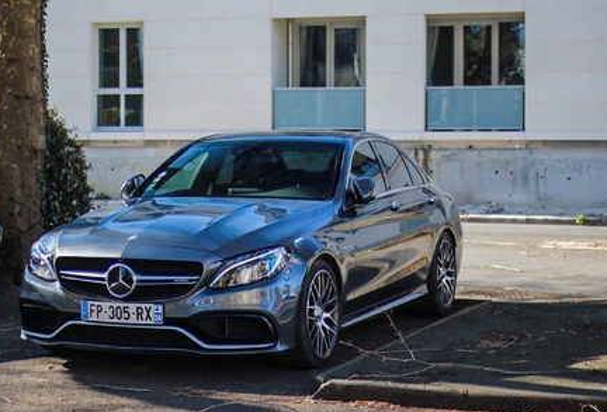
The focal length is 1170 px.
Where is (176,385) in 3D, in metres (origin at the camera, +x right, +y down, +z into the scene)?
(-0.79, 1.12, 7.27)

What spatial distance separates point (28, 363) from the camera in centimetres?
794

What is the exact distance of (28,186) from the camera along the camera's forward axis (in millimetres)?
11811

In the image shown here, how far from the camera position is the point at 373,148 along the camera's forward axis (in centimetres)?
960

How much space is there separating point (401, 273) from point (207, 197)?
5.74 ft

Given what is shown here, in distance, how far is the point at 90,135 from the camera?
28.8 metres

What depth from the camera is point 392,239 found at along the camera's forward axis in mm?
9175

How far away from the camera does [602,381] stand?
7.10 meters

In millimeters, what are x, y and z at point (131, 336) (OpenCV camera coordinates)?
(-1088, 827, 7401)

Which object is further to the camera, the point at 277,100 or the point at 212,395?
the point at 277,100

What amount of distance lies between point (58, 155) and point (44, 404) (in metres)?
7.19

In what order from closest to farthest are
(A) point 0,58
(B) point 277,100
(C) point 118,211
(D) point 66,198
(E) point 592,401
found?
(E) point 592,401 < (C) point 118,211 < (A) point 0,58 < (D) point 66,198 < (B) point 277,100

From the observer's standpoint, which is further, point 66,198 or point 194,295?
point 66,198

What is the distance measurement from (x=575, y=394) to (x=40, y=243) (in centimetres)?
360

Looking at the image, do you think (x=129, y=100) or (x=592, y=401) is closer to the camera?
(x=592, y=401)

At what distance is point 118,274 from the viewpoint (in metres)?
7.35

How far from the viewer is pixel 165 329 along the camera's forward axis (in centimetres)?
728

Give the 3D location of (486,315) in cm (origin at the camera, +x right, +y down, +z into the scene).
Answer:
(156, 93, 1010)

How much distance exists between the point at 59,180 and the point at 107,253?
255 inches

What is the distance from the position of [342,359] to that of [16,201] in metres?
4.85

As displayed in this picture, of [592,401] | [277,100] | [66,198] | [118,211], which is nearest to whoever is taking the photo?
[592,401]

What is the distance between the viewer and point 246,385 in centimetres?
728

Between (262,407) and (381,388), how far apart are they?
2.31ft
